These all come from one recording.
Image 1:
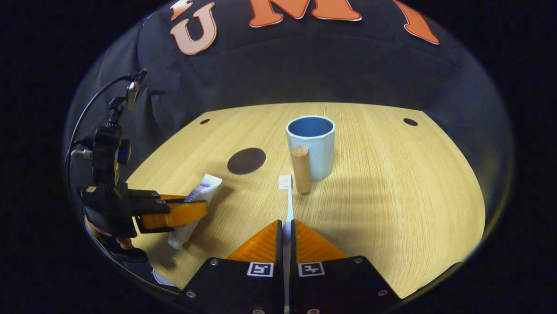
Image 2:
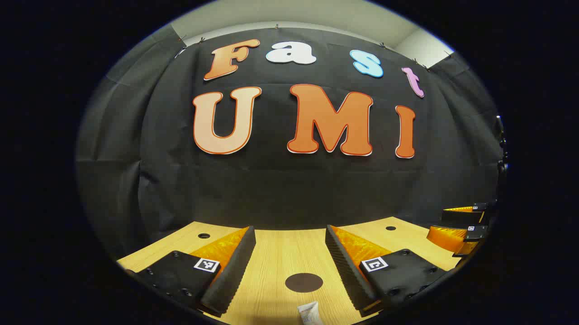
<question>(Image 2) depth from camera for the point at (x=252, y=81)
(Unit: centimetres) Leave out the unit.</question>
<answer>46.5</answer>
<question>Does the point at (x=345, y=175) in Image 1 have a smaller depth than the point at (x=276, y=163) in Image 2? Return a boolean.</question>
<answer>true</answer>
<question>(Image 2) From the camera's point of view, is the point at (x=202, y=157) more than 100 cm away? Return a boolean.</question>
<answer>false</answer>
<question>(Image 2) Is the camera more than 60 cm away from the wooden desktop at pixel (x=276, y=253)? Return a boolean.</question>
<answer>false</answer>
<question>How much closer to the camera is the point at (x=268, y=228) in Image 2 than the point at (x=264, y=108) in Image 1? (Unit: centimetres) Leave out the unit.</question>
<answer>10.2</answer>
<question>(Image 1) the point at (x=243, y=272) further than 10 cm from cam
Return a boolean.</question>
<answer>false</answer>
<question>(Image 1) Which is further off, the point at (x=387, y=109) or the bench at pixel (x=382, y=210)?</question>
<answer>point at (x=387, y=109)</answer>
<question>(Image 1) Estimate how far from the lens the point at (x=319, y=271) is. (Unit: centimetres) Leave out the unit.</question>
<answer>5.7</answer>
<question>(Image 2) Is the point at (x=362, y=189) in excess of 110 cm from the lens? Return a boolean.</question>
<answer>false</answer>
